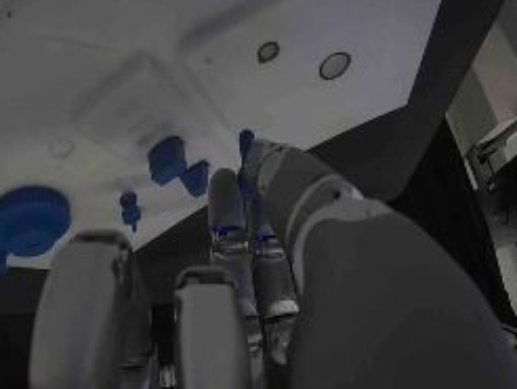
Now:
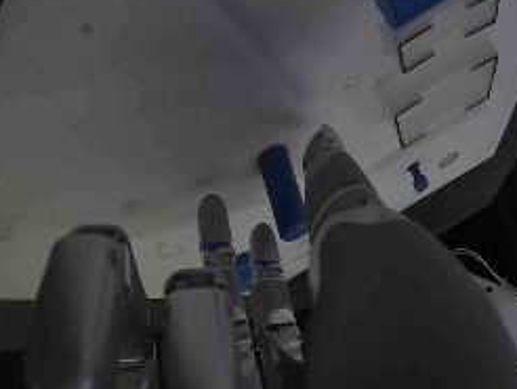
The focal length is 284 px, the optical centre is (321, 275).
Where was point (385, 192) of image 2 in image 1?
[232, 109]
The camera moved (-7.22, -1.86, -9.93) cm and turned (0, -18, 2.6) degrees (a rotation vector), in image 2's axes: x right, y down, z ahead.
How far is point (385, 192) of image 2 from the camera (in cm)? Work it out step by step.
In image 1: (232, 109)
Lens distortion: too large to triangulate
Depth by eye: about 28.0 cm
